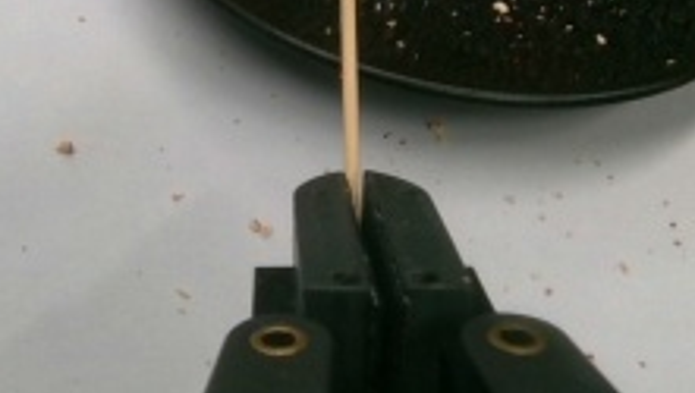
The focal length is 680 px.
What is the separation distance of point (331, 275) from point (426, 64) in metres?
0.104

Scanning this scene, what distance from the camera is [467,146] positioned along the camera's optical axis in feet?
0.613

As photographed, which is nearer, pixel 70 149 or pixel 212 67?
pixel 70 149

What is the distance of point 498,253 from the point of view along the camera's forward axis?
16.9 cm

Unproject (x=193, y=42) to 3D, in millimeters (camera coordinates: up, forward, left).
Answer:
(45, 194, 45)

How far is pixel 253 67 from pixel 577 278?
0.334 ft

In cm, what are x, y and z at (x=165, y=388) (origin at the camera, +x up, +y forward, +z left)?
(-4.0, 13.8, 3.8)

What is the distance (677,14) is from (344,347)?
17.3 centimetres

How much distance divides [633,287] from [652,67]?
0.189 ft

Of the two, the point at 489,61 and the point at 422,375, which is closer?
the point at 422,375

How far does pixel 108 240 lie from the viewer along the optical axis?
0.155m

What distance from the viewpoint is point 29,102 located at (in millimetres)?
174

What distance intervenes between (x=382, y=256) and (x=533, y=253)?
9.3 cm

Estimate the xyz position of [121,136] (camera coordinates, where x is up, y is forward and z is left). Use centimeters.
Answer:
(1.6, 17.2, 5.9)

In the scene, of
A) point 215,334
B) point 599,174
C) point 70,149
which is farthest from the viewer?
point 599,174

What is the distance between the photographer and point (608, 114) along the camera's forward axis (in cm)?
20.1

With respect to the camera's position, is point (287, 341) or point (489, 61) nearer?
point (287, 341)

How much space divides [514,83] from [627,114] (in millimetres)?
49

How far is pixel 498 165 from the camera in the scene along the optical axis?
7.28 inches

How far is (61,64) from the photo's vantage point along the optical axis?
0.598 ft

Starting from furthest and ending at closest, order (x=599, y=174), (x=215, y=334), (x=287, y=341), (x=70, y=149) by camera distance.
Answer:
(x=599, y=174), (x=70, y=149), (x=215, y=334), (x=287, y=341)

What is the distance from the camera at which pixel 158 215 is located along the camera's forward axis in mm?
161

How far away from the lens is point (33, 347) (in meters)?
0.138
